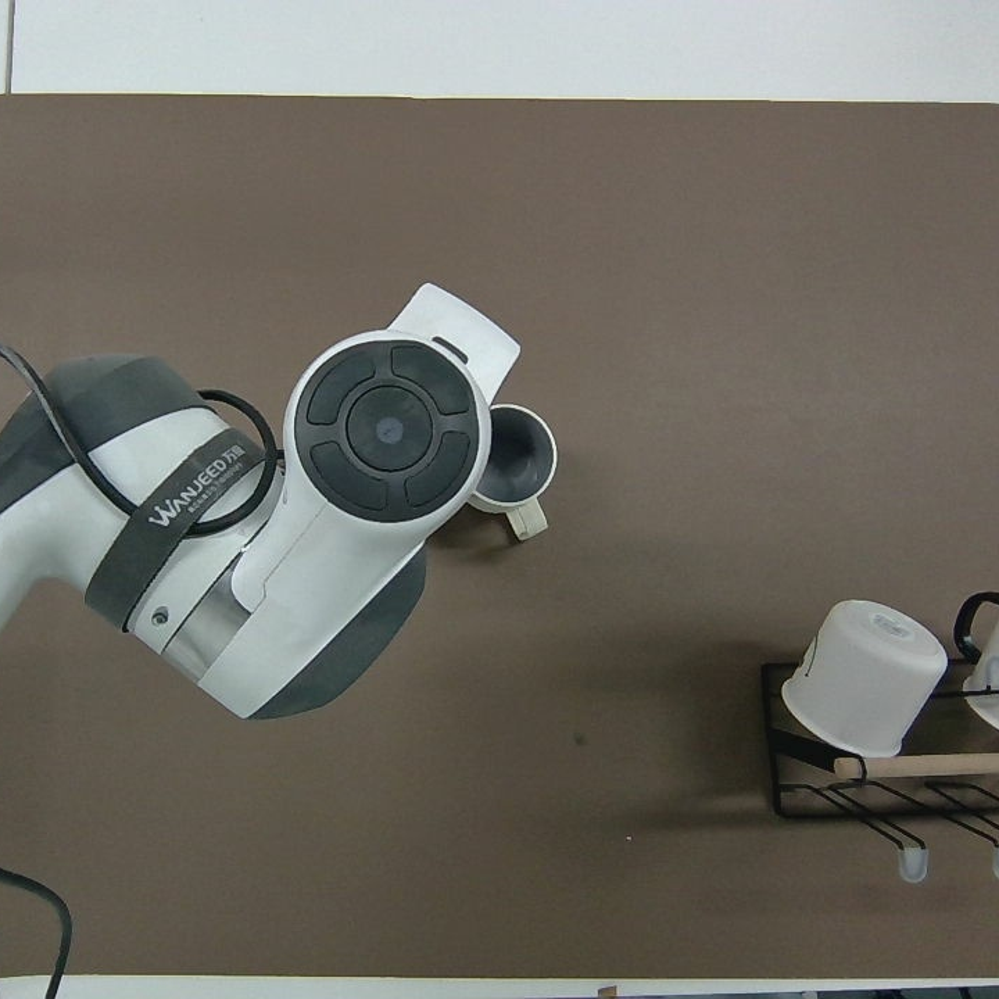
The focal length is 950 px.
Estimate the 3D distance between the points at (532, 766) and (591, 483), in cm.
25.6
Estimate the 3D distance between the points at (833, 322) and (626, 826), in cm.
49.3
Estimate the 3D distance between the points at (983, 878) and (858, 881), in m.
0.102
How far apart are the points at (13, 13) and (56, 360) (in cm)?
34.7
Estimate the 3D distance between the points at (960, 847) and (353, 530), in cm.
74.2
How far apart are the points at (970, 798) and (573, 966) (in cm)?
37.3
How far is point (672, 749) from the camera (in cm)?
83.5
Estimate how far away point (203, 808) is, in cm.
82.8
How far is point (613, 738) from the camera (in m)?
0.837
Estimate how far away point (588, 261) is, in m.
0.880
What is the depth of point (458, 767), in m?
0.836
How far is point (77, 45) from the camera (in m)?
0.907
